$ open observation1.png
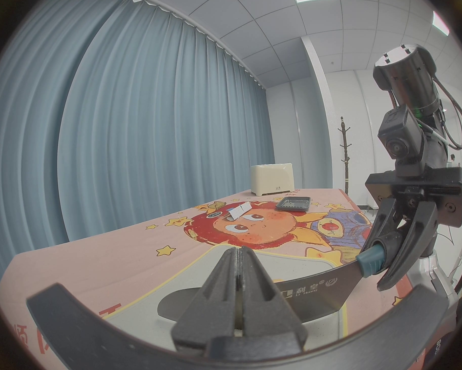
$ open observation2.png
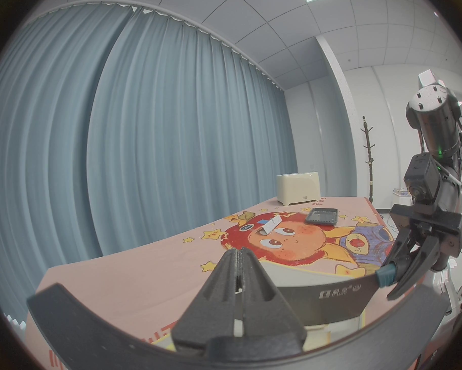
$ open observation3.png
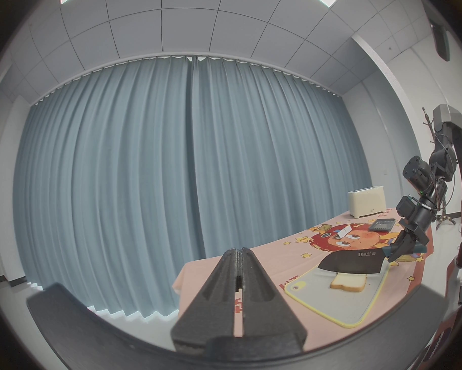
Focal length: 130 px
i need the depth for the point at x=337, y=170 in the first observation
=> 1.33 metres.
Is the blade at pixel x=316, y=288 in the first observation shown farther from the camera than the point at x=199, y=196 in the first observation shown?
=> No.
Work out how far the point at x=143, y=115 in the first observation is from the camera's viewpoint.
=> 0.77 metres.
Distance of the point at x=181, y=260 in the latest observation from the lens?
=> 0.92 metres.
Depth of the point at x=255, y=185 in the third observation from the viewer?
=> 1.20 metres.
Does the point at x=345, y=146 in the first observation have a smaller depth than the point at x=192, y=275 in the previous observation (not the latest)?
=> No.
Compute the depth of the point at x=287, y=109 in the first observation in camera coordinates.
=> 2.59 metres.
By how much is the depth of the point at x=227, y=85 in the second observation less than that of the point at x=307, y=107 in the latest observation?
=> 0.29 metres.
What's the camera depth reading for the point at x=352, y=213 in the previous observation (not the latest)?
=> 0.38 metres.
